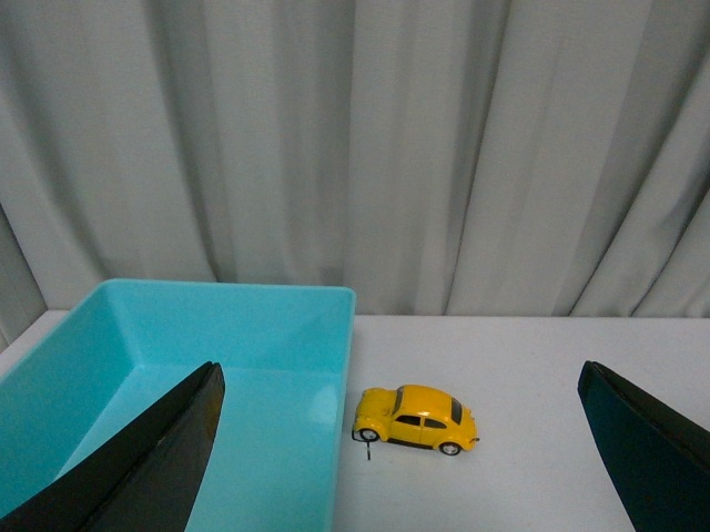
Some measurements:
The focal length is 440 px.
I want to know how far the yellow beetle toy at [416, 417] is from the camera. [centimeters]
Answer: approximately 37.0 cm
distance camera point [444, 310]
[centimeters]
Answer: approximately 55.8 cm
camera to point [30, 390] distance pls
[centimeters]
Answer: approximately 33.5 cm
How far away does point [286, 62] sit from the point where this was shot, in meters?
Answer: approximately 0.383 m
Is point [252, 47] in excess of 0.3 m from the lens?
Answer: yes
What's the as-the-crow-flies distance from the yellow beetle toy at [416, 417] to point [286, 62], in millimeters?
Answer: approximately 323 mm
